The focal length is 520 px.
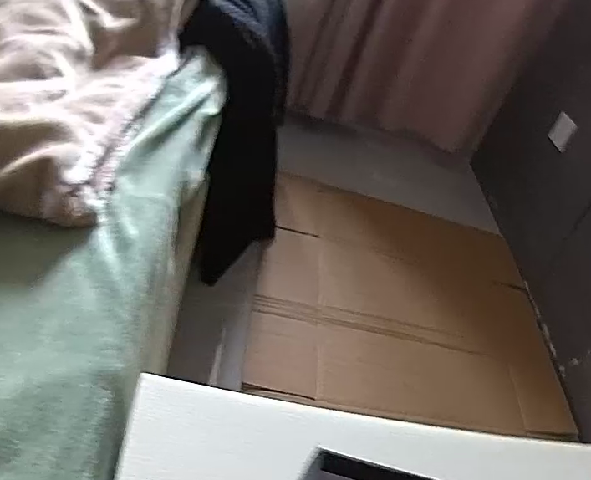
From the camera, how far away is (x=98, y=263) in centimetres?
32.8

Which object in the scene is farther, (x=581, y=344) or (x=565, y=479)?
(x=581, y=344)

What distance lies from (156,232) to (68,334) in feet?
0.42

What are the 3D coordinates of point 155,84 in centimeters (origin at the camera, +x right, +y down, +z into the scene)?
(-15.1, -16.8, 52.0)

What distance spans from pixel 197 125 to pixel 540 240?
1010mm

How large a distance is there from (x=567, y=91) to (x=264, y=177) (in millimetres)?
895

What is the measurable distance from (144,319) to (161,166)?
163mm

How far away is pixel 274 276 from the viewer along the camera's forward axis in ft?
3.41

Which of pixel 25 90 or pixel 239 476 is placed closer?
pixel 239 476

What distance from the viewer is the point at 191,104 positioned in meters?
0.54

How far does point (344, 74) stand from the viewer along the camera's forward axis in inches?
59.80

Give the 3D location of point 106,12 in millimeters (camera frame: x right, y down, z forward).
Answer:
(-226, -271, 534)

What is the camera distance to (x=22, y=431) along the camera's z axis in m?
0.22

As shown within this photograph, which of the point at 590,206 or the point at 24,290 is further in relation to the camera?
the point at 590,206

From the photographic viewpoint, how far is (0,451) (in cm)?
20.5

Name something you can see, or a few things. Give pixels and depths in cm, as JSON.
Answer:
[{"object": "pale table", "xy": [207, 454], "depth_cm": 23.7}]

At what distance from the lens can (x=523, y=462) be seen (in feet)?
0.91

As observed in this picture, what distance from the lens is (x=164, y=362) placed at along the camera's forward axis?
0.56 m
